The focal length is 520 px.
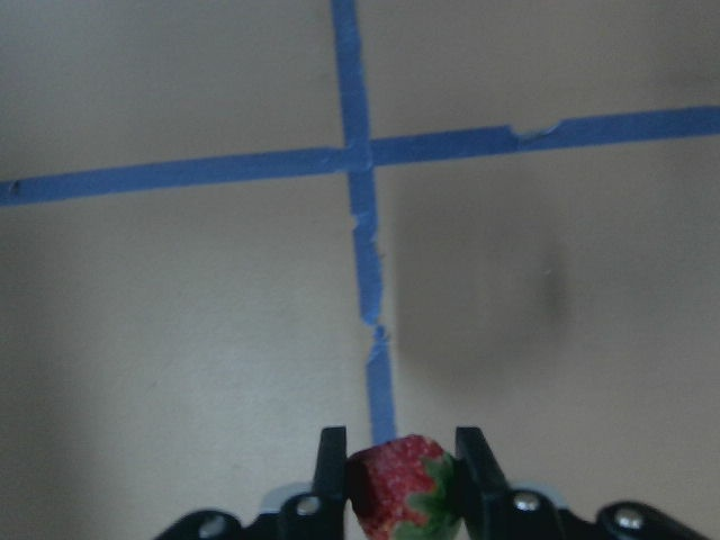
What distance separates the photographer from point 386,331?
193 millimetres

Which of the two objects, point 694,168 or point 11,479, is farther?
point 11,479

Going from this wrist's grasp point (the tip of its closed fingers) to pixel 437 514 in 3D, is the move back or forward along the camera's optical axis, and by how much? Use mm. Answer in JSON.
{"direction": "back", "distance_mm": 27}

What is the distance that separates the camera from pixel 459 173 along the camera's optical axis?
0.602ft

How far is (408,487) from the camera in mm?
135

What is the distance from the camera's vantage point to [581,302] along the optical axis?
184mm

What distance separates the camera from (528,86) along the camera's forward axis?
177 mm

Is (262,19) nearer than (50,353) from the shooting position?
Yes

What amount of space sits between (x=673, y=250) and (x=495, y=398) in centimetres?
8.0

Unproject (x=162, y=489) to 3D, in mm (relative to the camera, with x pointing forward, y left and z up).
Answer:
(212, 81, -89)

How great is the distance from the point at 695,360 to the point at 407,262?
10.6 cm

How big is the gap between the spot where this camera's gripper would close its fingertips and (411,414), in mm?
36

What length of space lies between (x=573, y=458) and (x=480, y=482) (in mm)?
84

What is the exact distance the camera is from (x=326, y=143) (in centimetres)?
18.8

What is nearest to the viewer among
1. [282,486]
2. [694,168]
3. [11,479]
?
[694,168]

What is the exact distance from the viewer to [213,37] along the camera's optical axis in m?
0.188

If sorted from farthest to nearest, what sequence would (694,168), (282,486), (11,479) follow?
1. (11,479)
2. (282,486)
3. (694,168)

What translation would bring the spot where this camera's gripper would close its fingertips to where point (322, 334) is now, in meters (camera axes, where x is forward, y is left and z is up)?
(0.036, 0.027, 0.034)

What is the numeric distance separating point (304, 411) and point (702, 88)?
17.8 cm

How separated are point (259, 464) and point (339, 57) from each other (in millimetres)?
156

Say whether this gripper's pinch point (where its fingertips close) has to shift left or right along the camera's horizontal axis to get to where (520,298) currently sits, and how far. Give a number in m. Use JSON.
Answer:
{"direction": "right", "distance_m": 0.044}

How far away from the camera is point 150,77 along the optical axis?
19.3 cm

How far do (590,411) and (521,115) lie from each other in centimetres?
10.8

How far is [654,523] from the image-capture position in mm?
102

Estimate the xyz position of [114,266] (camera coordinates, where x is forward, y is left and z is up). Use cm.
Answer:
(20.3, 9.6, 0.2)

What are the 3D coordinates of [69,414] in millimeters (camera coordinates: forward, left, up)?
(213, 120, -58)

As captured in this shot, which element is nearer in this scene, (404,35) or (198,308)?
(404,35)
